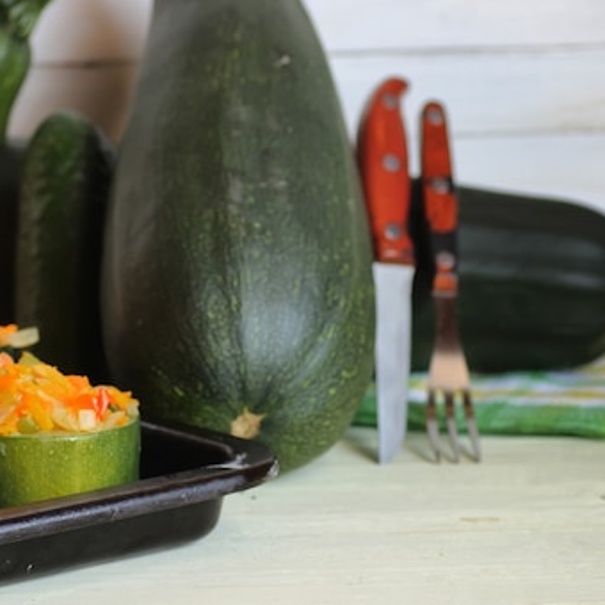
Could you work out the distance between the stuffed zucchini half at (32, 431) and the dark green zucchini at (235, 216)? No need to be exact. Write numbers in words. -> Twenty-one centimetres
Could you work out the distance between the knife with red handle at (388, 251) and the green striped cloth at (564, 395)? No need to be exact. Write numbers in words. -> Sixteen centimetres
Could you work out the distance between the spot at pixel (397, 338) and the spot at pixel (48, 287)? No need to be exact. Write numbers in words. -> Twenty centimetres
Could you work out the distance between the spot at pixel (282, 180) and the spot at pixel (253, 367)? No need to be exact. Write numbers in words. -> Twelve centimetres
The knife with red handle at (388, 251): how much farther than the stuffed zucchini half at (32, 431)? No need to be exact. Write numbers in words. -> Twenty-seven centimetres
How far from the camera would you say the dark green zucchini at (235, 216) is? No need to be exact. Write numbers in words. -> One hundred twenty-two centimetres
